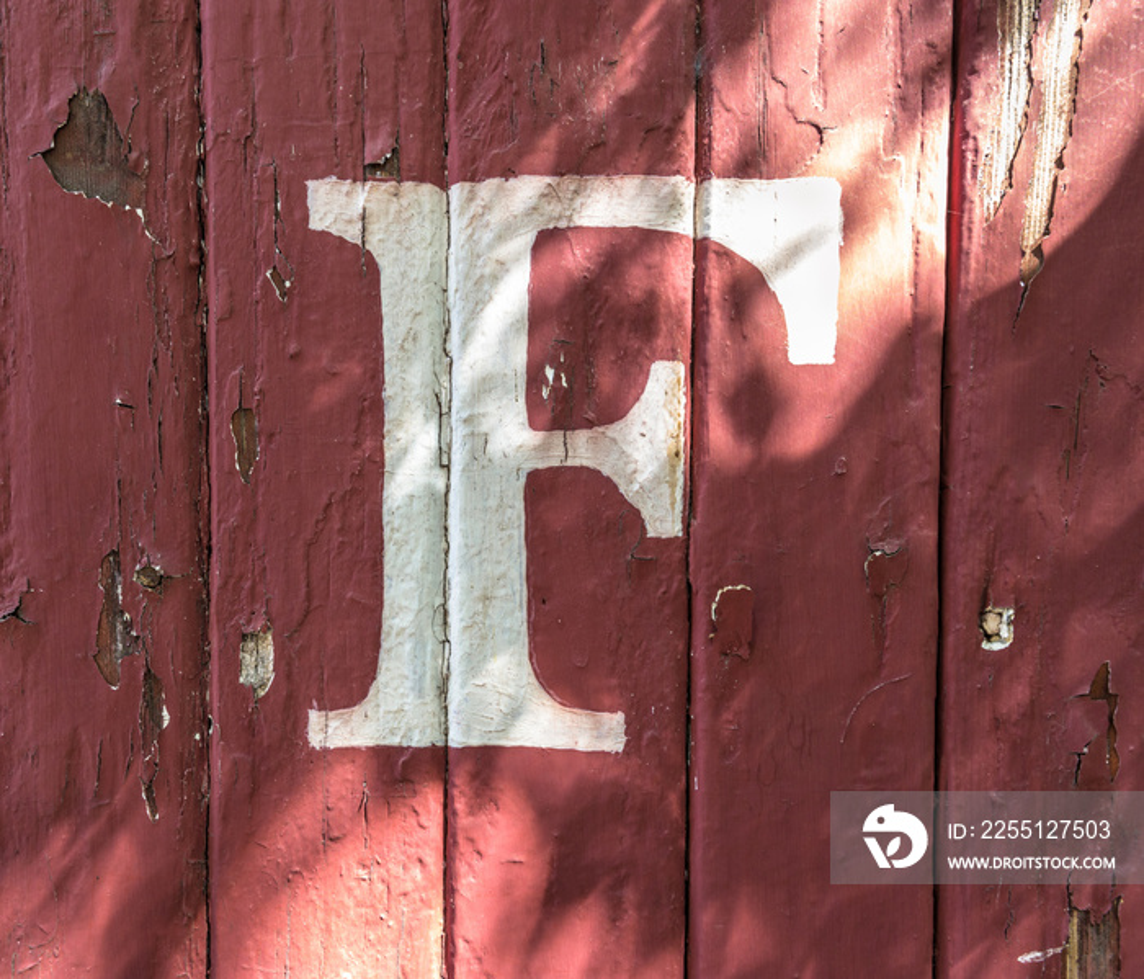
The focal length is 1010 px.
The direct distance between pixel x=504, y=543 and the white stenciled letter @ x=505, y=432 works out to 5.0 cm.
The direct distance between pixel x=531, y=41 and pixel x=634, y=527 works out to 21.9 cm.
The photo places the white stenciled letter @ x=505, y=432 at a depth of 44.9 cm.
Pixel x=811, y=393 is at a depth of 45.1 cm.
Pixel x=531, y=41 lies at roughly 44.5 cm from the camera.
